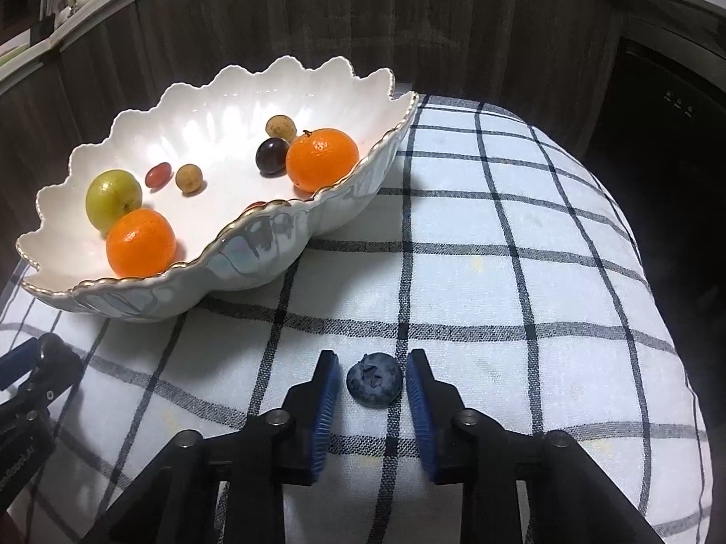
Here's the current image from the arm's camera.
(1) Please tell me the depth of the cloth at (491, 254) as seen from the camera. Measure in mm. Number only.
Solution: 165
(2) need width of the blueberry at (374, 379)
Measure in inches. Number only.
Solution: 0.9
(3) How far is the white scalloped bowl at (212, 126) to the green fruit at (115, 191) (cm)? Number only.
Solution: 13.5
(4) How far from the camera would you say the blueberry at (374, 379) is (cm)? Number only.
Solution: 11.3
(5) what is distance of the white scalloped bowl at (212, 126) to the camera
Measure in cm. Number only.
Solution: 24.9
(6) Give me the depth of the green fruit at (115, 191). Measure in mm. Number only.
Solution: 151
